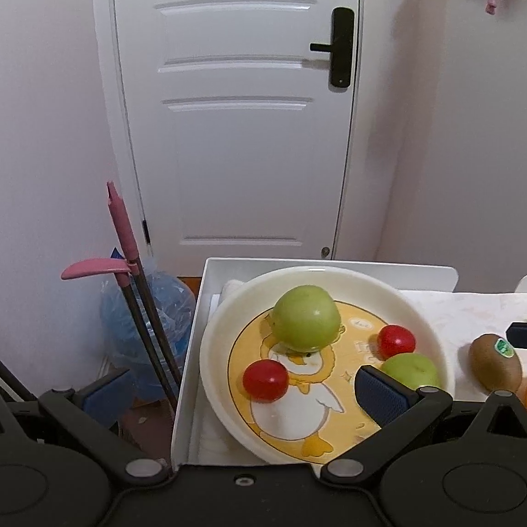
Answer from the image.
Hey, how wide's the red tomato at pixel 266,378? Around 3.3 centimetres across.
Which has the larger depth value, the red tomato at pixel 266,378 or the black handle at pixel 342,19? The black handle is deeper.
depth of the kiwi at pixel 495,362 About 23.6 centimetres.
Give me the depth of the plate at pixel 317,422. Close to 23.6 centimetres.
